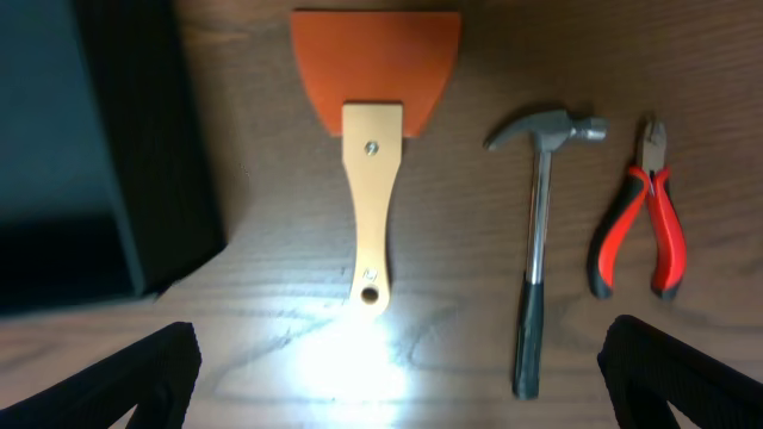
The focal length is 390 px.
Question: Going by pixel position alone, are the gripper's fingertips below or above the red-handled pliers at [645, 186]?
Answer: below

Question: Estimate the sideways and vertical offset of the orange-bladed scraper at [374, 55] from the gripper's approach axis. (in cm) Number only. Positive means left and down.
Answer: [0.3, -6.1]

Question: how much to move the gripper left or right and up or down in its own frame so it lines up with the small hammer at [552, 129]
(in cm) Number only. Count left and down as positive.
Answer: [-9.8, -2.3]

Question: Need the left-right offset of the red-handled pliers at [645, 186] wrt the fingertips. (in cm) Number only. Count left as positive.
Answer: -15.6

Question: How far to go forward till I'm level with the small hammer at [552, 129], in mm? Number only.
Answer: 148

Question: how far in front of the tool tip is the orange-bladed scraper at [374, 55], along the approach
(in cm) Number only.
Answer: 16.5

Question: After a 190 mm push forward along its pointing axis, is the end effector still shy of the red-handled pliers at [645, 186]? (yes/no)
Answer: no

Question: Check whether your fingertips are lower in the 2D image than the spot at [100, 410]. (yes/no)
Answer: no

